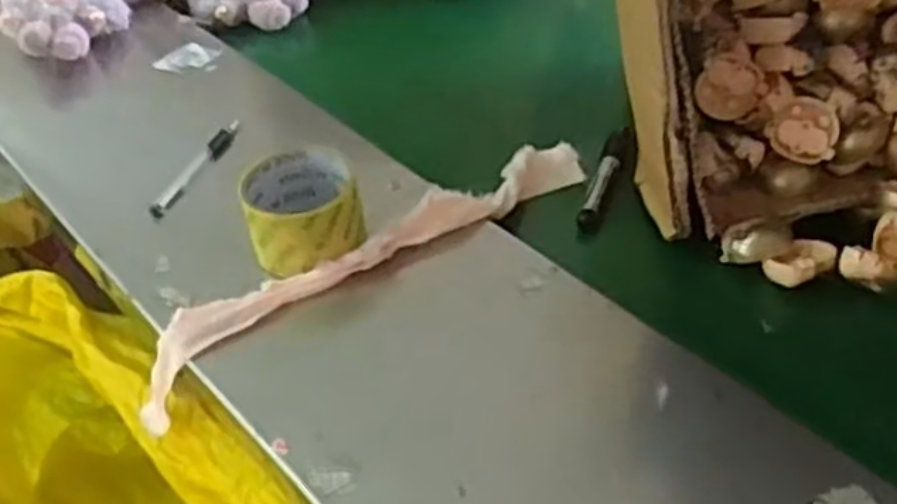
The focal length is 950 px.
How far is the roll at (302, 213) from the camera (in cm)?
70.3
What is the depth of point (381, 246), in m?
0.695
